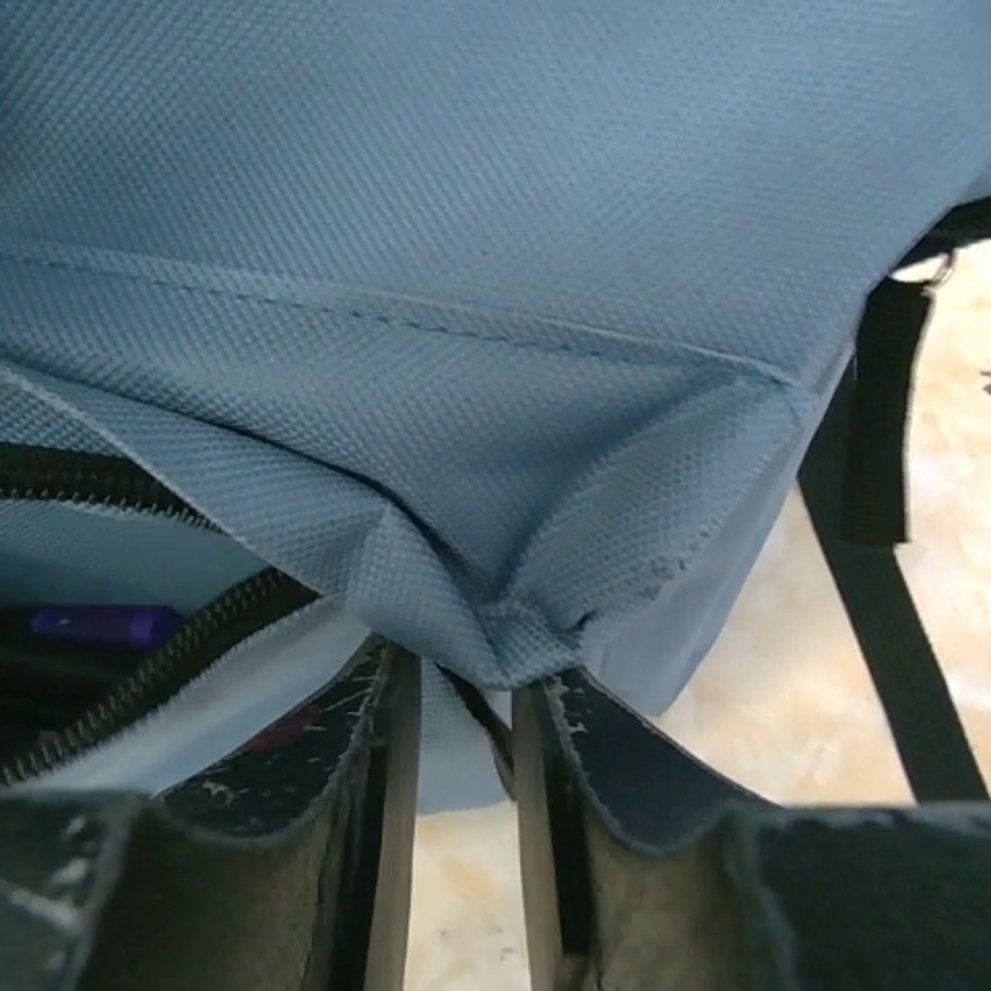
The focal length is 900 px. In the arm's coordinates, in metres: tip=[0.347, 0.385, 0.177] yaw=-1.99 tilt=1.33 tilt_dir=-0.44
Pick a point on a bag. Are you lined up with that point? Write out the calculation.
Bag: pixel (226, 339)
Where the gripper would land, going straight down: (468, 624)
Error right in the image ≈ -0.032 m
Error up in the image ≈ 0.013 m
Image right, in the arm's axes = (cos(yaw), sin(yaw)) = (cos(-1.99), sin(-1.99)) = (-0.407, -0.913)
Image up, in the arm's axes = (-sin(yaw), cos(yaw)) = (0.913, -0.407)
Move = error right × image right + error up × image up = -0.032 × (-0.407, -0.913) + 0.013 × (0.913, -0.407) = (0.025, 0.024) m
Goal = tip + move = (0.347, 0.385) + (0.025, 0.024) = (0.372, 0.409) m
Length of the move = √(0.025² + 0.024²) = 0.035 m
Lined up (within 0.02 m)? 0.035 ≥ 0.02, so no
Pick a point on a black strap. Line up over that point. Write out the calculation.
Black strap: pixel (944, 775)
Where the gripper would land, going straight down: (468, 624)
Error right in the image ≈ 0.177 m
Error up in the image ≈ 0.003 m
Image right, in the arm's axes = (cos(yaw), sin(yaw)) = (cos(-1.99), sin(-1.99)) = (-0.407, -0.913)
Image up, in the arm's axes = (-sin(yaw), cos(yaw)) = (0.913, -0.407)
Move = error right × image right + error up × image up = 0.177 × (-0.407, -0.913) + 0.003 × (0.913, -0.407) = (-0.069, -0.163) m
Goal = tip + move = (0.347, 0.385) + (-0.069, -0.163) = (0.278, 0.222) m
Length of the move = √((-0.069)² + (-0.163)²) = 0.177 m
Lined up already (within 0.02 m)? 0.177 ≥ 0.02, so no
